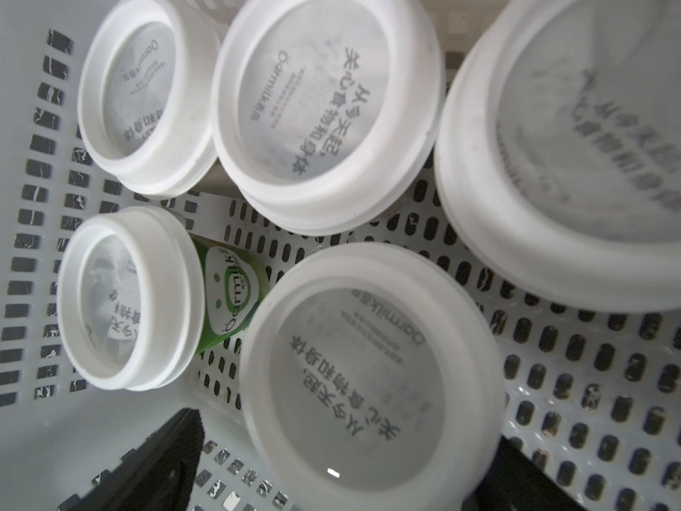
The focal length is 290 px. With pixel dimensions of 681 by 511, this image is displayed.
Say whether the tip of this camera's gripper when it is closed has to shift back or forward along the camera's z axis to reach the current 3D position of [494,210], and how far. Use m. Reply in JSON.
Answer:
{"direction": "back", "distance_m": 0.031}

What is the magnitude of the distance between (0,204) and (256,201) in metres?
0.124

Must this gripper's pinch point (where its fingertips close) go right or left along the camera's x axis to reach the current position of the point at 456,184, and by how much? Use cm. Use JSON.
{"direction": "right", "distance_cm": 3.1}

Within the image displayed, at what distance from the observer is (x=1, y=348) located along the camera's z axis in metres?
0.124

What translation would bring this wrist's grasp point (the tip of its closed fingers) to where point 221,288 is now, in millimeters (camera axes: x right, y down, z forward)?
(-51, -37, 36)

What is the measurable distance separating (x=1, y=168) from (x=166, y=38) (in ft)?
0.296

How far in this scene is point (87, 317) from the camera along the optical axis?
11.9 centimetres

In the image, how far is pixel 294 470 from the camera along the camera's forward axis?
78mm

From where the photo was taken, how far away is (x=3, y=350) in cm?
12.5

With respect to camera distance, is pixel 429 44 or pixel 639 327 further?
pixel 639 327

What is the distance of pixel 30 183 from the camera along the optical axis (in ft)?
0.402

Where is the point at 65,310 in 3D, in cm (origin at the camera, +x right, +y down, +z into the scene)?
(-12.1, 2.3, 11.9)

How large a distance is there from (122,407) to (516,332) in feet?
0.725

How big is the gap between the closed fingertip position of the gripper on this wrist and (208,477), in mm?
107

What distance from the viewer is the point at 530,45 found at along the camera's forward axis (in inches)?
2.57

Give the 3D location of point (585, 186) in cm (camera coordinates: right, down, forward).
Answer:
(5.1, -1.3, 6.3)

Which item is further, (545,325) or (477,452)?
(545,325)

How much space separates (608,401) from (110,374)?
0.646 feet

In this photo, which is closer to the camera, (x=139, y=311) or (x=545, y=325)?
(x=139, y=311)

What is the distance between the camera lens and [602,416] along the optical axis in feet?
0.390

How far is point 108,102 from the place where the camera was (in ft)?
0.388

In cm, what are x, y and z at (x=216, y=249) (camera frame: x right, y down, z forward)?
(-6.2, -0.3, 13.8)

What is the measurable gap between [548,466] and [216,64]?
0.196 metres

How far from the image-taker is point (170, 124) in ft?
0.318

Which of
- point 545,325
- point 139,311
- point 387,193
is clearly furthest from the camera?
point 545,325

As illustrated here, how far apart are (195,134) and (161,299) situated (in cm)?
5.7

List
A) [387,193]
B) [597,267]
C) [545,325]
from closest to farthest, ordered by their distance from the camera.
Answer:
[597,267] < [387,193] < [545,325]
